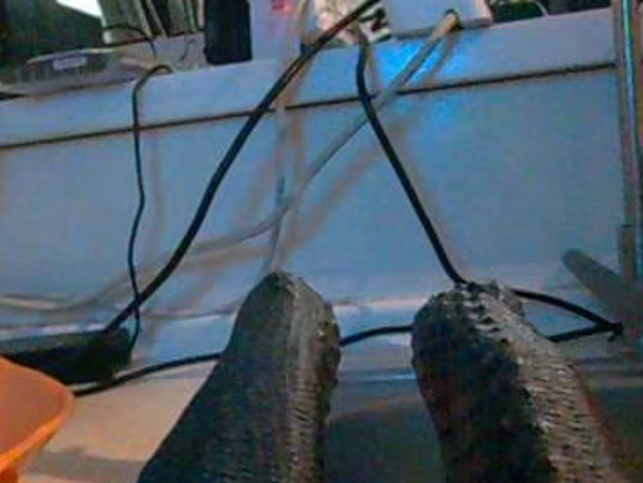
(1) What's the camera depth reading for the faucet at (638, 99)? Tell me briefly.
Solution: The scene depth at the faucet at (638, 99) is 46.8 centimetres.
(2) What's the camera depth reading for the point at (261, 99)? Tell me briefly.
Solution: The scene depth at the point at (261, 99) is 56.0 centimetres.
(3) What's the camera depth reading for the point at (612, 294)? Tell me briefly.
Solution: The scene depth at the point at (612, 294) is 46.1 centimetres.
